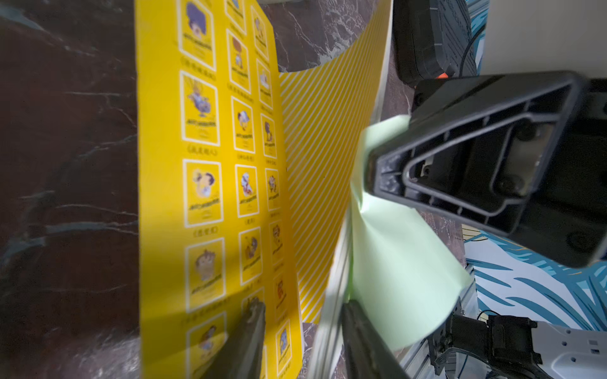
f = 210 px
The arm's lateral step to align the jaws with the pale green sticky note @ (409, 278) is 4.1cm right.
